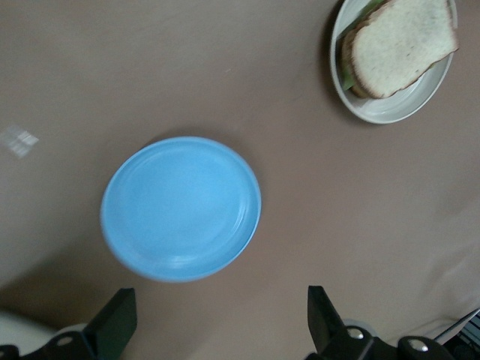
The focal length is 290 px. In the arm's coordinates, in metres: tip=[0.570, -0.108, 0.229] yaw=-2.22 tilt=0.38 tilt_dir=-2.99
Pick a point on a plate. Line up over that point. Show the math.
Plate: at (182, 202)
Spot straight below the gripper: (184, 174)
Gap right in the picture ≈ -0.006 m
Gap up in the picture ≈ -0.038 m
Picture right, in the arm's axes = (cos(yaw), sin(yaw)) = (cos(-2.22), sin(-2.22)) = (-0.605, -0.797)
Picture up, in the arm's axes = (-sin(yaw), cos(yaw)) = (0.797, -0.605)
Move = gap right × picture right + gap up × picture up = -0.006 × (-0.605, -0.797) + (-0.038) × (0.797, -0.605) = (-0.027, 0.028) m
Target = tip + move = (0.570, -0.108) + (-0.027, 0.028) = (0.543, -0.080) m
Length of the move = √((-0.027)² + 0.028²) = 0.039 m
Lined up before the move (within 0.02 m)? 0.039 ≥ 0.02, so no
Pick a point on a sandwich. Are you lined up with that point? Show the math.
Sandwich: at (397, 39)
Spot straight below the gripper: (184, 174)
Gap right in the picture ≈ 0.268 m
Gap up in the picture ≈ 0.156 m
Picture right, in the arm's axes = (cos(yaw), sin(yaw)) = (cos(-2.22), sin(-2.22)) = (-0.605, -0.797)
Picture up, in the arm's axes = (-sin(yaw), cos(yaw)) = (0.797, -0.605)
Move = gap right × picture right + gap up × picture up = 0.268 × (-0.605, -0.797) + 0.156 × (0.797, -0.605) = (-0.038, -0.308) m
Target = tip + move = (0.570, -0.108) + (-0.038, -0.308) = (0.532, -0.416) m
Length of the move = √((-0.038)² + (-0.308)²) = 0.310 m
Lined up (within 0.02 m)? 0.310 ≥ 0.02, so no
